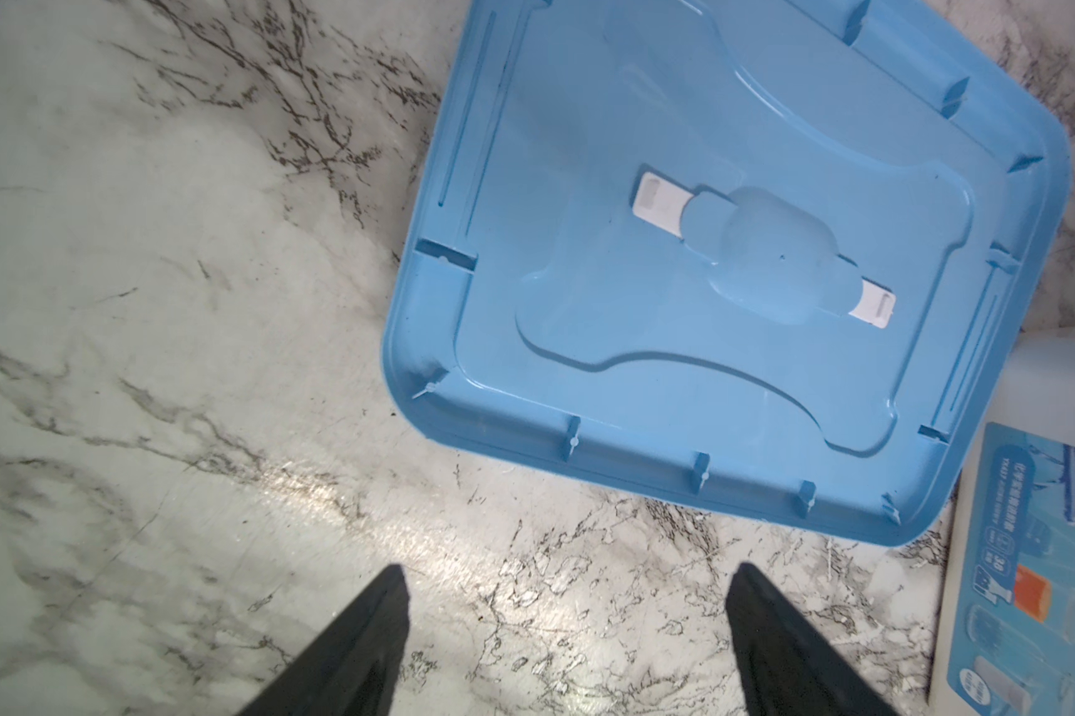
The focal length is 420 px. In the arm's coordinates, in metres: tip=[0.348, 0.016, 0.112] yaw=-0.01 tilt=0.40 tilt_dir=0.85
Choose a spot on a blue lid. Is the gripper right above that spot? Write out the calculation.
Blue lid: at (745, 188)
Going straight down, the gripper lands at: (501, 433)
Offset right in the image ≈ 0.119 m
Offset up in the image ≈ 0.104 m
Image right, in the arm's axes = (cos(yaw), sin(yaw)) = (cos(-0.01), sin(-0.01)) = (1.000, -0.010)
Image up, in the arm's axes = (-sin(yaw), cos(yaw)) = (0.010, 1.000)
Move = offset right × image right + offset up × image up = 0.119 × (1.000, -0.010) + 0.104 × (0.010, 1.000) = (0.120, 0.103) m
Target = tip + move = (0.348, 0.016) + (0.120, 0.103) = (0.468, 0.119) m
Distance to move = √(0.120² + 0.103²) = 0.158 m
Lined up (within 0.02 m)? 0.158 ≥ 0.02, so no
